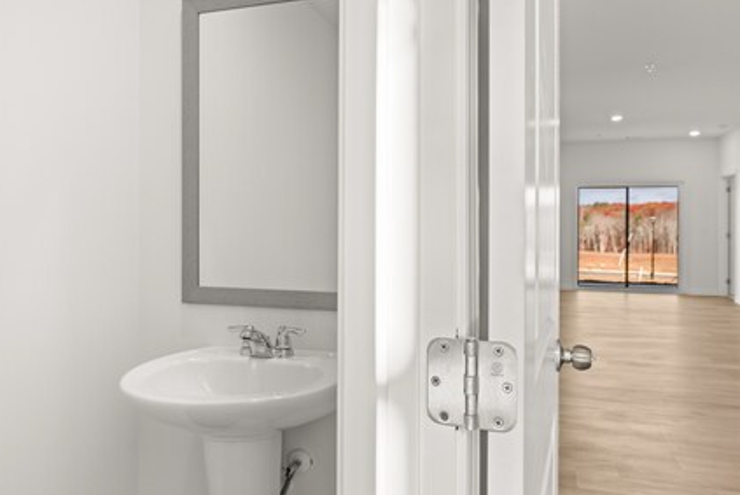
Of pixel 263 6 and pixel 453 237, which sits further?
pixel 263 6

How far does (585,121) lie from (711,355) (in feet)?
13.8

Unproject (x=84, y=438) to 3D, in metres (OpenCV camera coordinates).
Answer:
(-0.80, 0.53, 1.74)

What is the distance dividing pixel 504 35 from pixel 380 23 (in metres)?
0.11

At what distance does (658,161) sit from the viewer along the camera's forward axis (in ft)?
35.6

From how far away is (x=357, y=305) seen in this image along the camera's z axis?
592 mm

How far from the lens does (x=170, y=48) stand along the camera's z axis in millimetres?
1891

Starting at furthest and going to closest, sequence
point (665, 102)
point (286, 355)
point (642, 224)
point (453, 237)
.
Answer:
point (642, 224) → point (665, 102) → point (286, 355) → point (453, 237)

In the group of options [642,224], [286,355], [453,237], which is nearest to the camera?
[453,237]

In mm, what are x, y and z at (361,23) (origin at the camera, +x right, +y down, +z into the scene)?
(-8, -212, 578)

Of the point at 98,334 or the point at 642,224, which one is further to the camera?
the point at 642,224

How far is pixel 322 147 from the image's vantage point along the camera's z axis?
1748mm

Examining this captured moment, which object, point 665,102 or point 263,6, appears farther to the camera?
point 665,102

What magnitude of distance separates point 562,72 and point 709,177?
246 inches

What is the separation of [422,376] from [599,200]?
11.6 metres

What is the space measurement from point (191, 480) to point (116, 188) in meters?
0.91

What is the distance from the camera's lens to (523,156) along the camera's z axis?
22.5 inches

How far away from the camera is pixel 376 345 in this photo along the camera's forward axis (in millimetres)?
577

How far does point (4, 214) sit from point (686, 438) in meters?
3.57

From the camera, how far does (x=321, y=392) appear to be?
4.69ft

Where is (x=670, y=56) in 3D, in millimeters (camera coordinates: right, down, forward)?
(2690, -1709, 5496)

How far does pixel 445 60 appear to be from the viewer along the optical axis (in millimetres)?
548

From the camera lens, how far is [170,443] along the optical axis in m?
1.91
